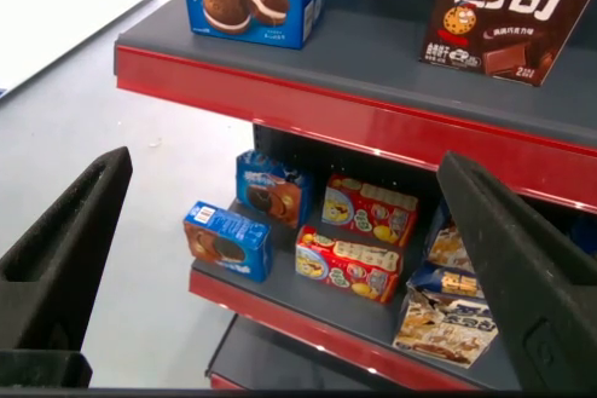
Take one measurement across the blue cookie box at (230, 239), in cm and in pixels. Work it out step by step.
Physical span ≈ 14.2 cm
Endpoints: (186, 220), (271, 257)
Span in the image = √((271 − 186)² + (257 − 220)²) = 93 px
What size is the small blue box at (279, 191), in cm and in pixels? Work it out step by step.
Physical span ≈ 13.7 cm
Endpoints: (237, 173), (310, 205)
Span in the image = √((310 − 237)² + (205 − 173)²) = 80 px
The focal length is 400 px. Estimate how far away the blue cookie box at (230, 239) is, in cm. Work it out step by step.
Depth = focal length × physical span ÷ span in the image = 400 × 14.2 ÷ 93 = 61.1 cm
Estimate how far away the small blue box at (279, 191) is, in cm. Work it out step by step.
Depth = focal length × physical span ÷ span in the image = 400 × 13.7 ÷ 80 = 68.5 cm
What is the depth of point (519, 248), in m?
0.090
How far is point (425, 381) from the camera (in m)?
0.541
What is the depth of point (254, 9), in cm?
32.9
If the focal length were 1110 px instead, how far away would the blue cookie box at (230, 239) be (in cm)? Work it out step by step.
Depth = focal length × physical span ÷ span in the image = 1110 × 14.2 ÷ 93 = 169.5 cm
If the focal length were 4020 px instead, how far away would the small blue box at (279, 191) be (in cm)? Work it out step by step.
Depth = focal length × physical span ÷ span in the image = 4020 × 13.7 ÷ 80 = 688.4 cm
